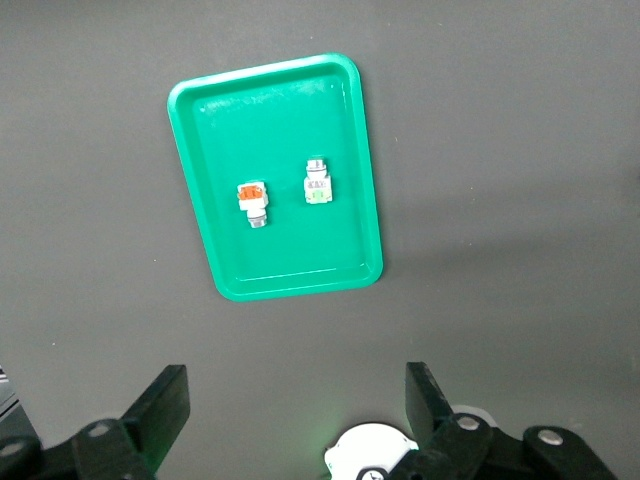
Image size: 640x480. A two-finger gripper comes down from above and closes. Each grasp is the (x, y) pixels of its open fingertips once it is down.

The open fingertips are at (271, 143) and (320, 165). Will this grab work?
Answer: No

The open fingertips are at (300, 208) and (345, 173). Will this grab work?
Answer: Yes

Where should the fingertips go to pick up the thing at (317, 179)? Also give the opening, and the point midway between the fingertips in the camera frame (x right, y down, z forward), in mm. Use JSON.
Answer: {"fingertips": [[299, 180], [338, 178]], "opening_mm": 57, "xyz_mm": [-6, -94, 565]}

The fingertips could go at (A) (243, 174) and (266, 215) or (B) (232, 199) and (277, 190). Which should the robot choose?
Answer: B

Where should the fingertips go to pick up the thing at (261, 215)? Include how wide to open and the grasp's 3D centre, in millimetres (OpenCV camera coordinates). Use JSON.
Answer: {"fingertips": [[237, 206], [275, 200]], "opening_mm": 59, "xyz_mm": [-100, -61, 583]}

